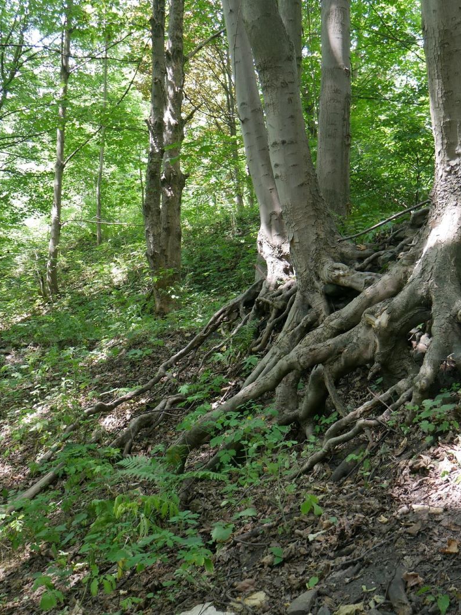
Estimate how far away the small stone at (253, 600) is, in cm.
280.0
